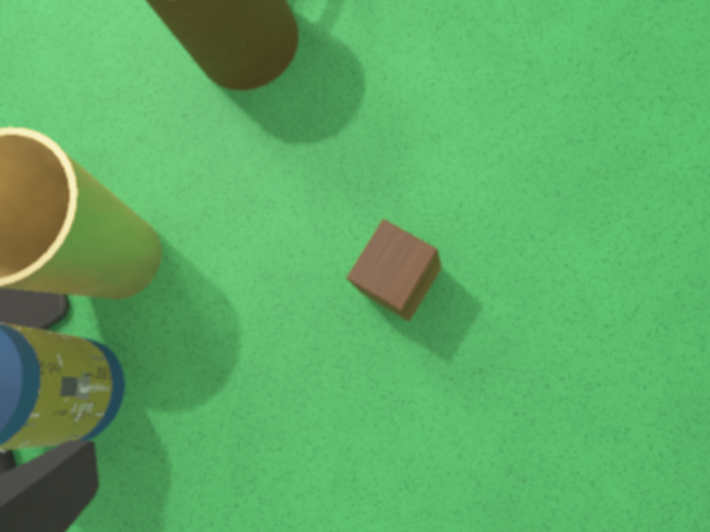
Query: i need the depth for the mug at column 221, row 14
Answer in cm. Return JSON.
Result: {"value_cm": 36.2}
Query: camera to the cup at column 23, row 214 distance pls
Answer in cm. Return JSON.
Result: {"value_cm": 38.3}
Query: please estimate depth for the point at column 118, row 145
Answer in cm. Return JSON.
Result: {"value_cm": 44.8}
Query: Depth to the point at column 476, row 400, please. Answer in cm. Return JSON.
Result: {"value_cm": 37.2}
